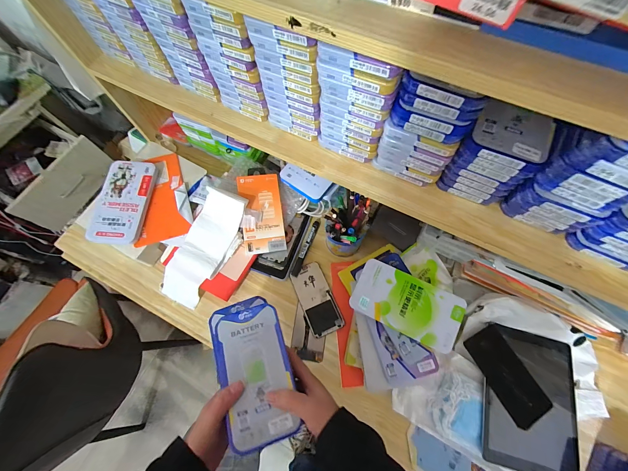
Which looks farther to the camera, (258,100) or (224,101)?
(224,101)

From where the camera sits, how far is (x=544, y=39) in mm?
207

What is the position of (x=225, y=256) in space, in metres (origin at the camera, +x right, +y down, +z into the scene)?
(-0.199, 0.048, 0.599)

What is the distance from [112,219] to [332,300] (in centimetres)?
55.4

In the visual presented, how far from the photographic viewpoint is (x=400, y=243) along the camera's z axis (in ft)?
1.966

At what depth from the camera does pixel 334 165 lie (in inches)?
18.24

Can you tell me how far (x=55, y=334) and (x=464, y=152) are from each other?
1.060 metres

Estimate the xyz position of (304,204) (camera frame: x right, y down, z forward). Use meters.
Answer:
(-0.024, -0.075, 0.653)

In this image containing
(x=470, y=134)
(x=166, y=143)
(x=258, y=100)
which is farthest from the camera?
(x=166, y=143)

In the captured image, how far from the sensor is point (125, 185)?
2.182ft

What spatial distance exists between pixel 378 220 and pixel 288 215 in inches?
8.49

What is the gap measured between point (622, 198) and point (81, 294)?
53.01 inches

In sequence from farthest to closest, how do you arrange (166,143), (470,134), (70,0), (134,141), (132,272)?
1. (134,141)
2. (166,143)
3. (132,272)
4. (70,0)
5. (470,134)

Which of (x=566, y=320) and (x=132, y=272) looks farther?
(x=132, y=272)

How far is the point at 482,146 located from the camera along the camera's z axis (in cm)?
33.0

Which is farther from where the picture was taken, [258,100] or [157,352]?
[157,352]

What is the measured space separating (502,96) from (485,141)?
13.4cm

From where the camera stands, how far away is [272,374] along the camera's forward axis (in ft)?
1.237

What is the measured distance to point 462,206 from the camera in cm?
42.0

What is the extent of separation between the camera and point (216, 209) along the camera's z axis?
60.3 centimetres

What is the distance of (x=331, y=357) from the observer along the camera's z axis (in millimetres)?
578

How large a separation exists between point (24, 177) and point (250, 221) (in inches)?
73.02

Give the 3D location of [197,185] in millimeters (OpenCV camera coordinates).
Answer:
(-291, -124, 664)
